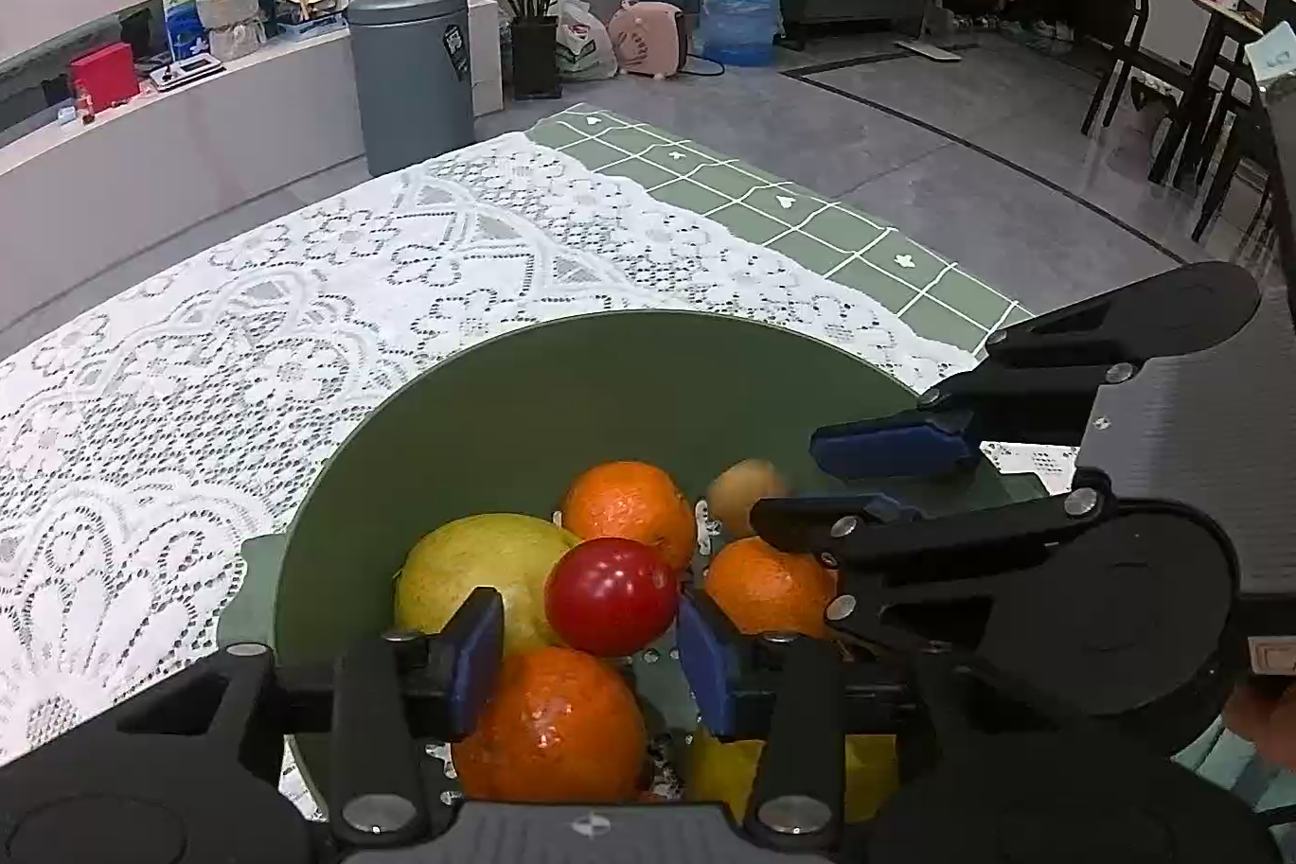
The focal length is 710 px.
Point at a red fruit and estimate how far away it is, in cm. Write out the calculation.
Location: (612, 595)
Edges: (612, 537), (612, 657)
Apparent size = 657 - 537 = 120 px
True size ≈ 2.6 cm
Distance from the camera = focal length × true size / apparent size = 710 × 2.6 / 120 = 15.4 cm
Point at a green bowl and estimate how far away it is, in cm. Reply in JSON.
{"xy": [434, 432], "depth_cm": 20.8}
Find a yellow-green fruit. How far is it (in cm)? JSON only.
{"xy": [472, 565], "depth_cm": 18.3}
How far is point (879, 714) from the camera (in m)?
0.09
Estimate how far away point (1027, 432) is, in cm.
15.9
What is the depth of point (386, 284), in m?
0.39
